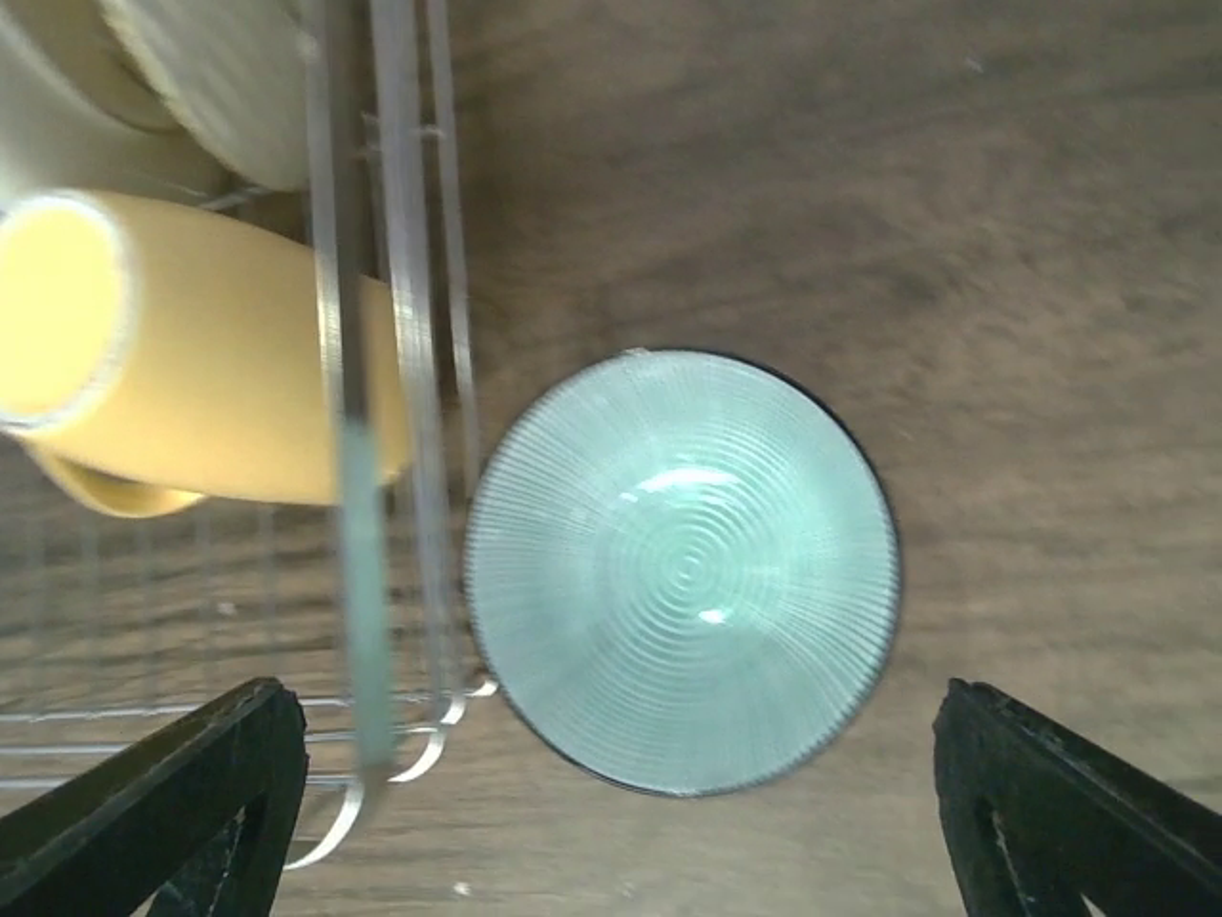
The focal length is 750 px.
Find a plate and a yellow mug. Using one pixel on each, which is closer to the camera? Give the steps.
Plate: pixel (684, 545), depth ≈ 22.6 cm
Yellow mug: pixel (163, 367), depth ≈ 16.4 cm
Comparison: 16.4 < 22.6
Closer to the camera: yellow mug
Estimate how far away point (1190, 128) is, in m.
0.210
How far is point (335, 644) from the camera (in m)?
0.286
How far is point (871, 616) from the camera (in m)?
0.176
